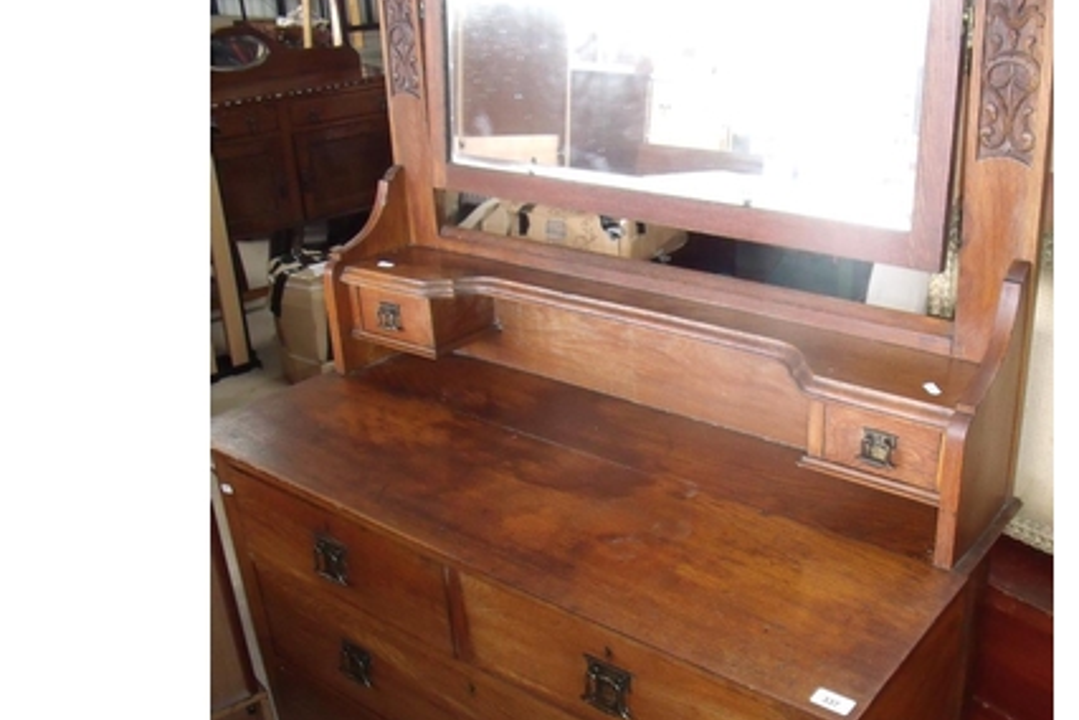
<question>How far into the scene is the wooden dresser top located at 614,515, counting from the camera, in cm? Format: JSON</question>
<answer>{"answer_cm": 214.5}</answer>
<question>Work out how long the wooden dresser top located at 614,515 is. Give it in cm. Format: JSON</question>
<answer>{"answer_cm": 99.7}</answer>
